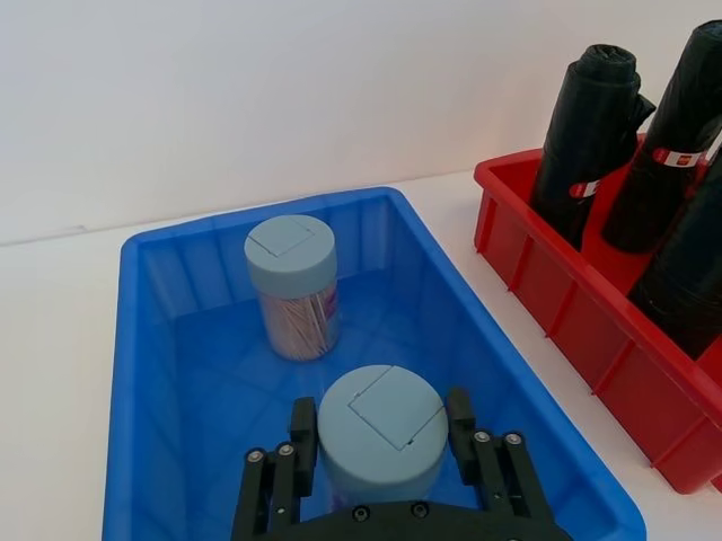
From one end to the other, the cotton swab jar seen at <289, 248> is roughly 87 millimetres.
Side to side, the width of the cotton swab jar seen at <289, 248> is about 41 millimetres.
From the viewpoint of this photo, the black cylinder seen at <600, 109> is 232 millimetres away.
